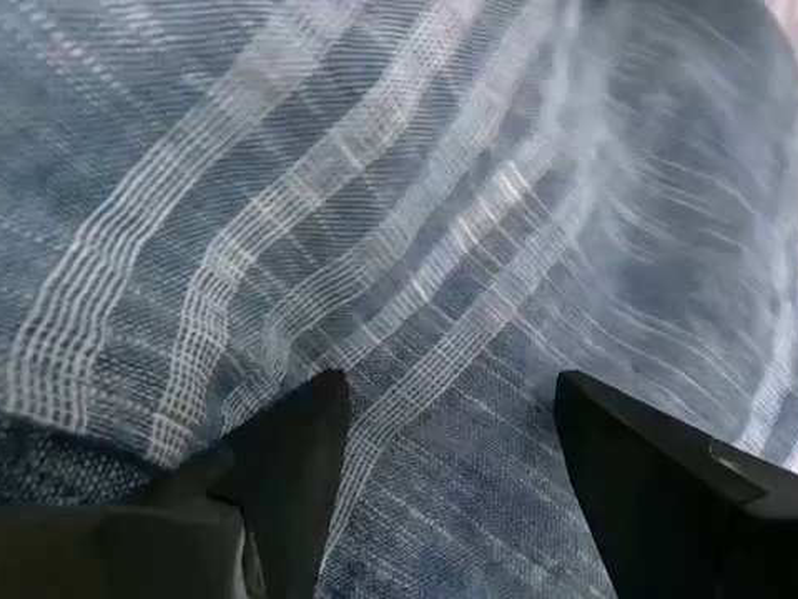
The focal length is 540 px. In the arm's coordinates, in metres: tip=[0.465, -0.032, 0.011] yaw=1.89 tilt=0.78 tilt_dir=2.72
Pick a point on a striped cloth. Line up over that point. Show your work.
Striped cloth: at (213, 198)
Where the gripper would land: (429, 399)
Gap right in the image ≈ -0.048 m
Gap up in the image ≈ 0.034 m
Image right, in the arm's axes = (cos(yaw), sin(yaw)) = (cos(1.89), sin(1.89)) = (-0.314, 0.949)
Image up, in the arm's axes = (-sin(yaw), cos(yaw)) = (-0.949, -0.314)
Move = gap right × image right + gap up × image up = -0.048 × (-0.314, 0.949) + 0.034 × (-0.949, -0.314) = (-0.017, -0.056) m
Goal = tip + move = (0.465, -0.032) + (-0.017, -0.056) = (0.448, -0.088) m
Length of the move = √((-0.017)² + (-0.056)²) = 0.059 m
Already lined up (within 0.02 m)? 0.059 ≥ 0.02, so no
